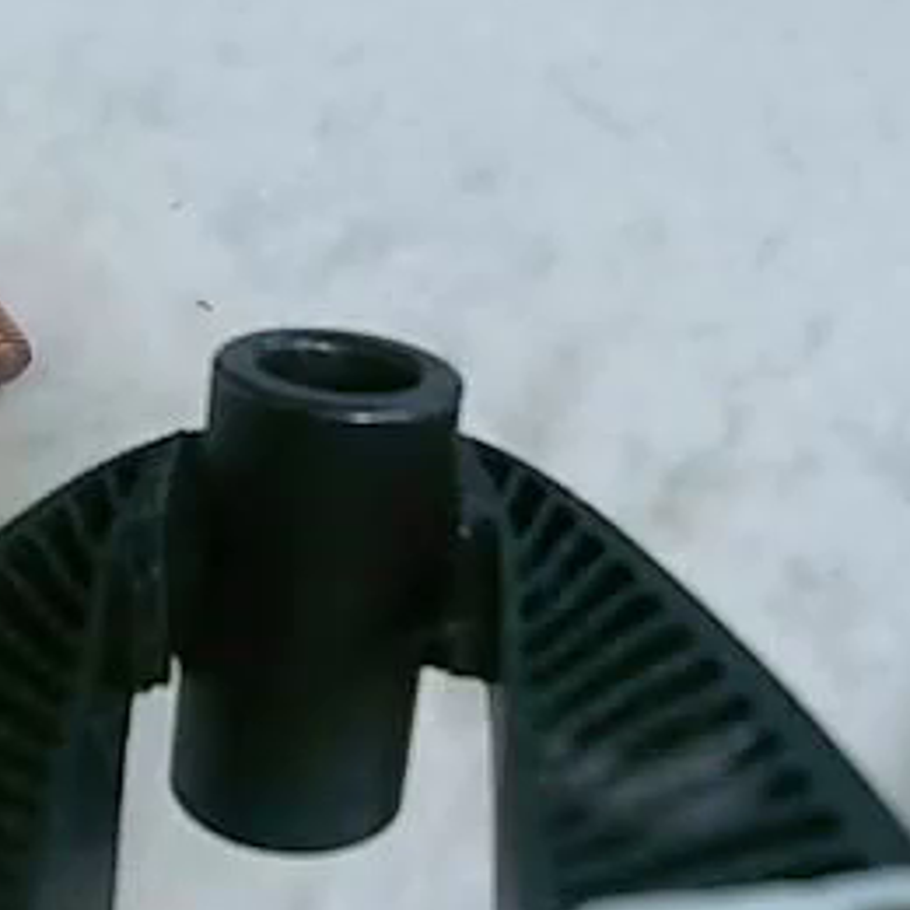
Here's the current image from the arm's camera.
1. 44 mm wide hole, the upright sleeve pass or not
(A) No (B) Yes
(B) Yes
2. Sanity check: how long is the upright sleeve really?
(A) 62 mm (B) 42 mm
(B) 42 mm
